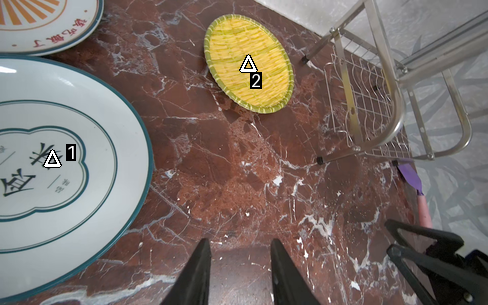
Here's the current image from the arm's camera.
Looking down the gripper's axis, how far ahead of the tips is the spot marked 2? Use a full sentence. For the fingertips to be even with the spot marked 2, the arm must advance 289 mm.
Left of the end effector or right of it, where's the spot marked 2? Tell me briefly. The spot marked 2 lies to the gripper's right.
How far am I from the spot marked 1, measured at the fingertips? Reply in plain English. Straight-line range from the fingertips to the spot marked 1: 210 mm.
